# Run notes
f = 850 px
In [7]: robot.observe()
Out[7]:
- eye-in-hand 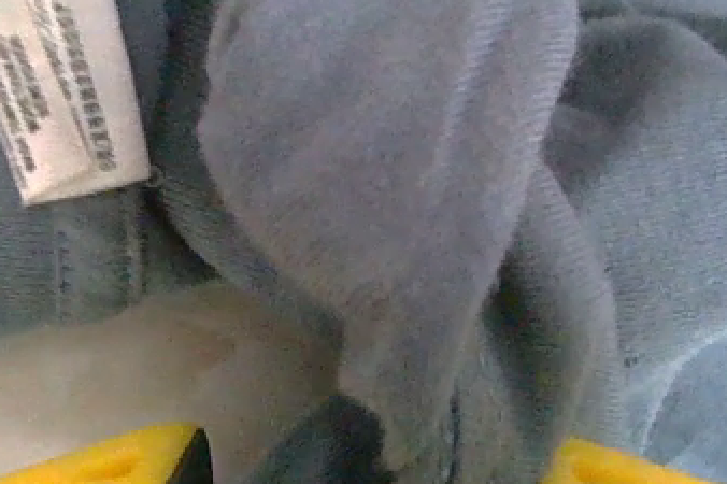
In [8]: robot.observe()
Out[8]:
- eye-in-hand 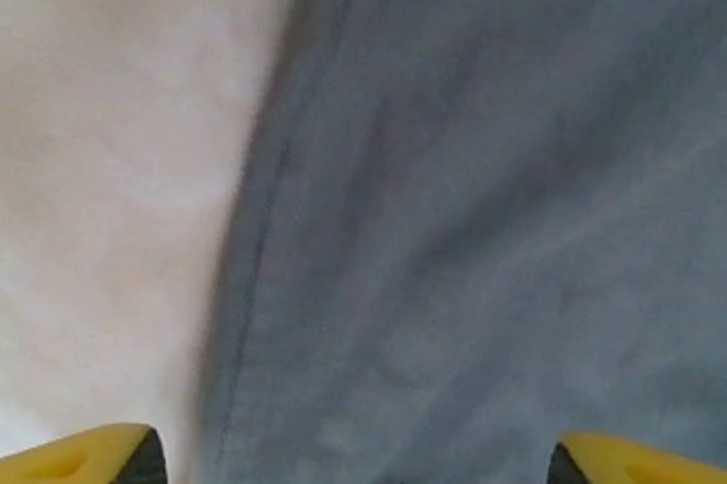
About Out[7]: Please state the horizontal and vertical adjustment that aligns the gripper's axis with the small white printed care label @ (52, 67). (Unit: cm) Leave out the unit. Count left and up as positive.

[+3.4, +4.0]

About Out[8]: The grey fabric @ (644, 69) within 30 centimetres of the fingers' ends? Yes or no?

yes

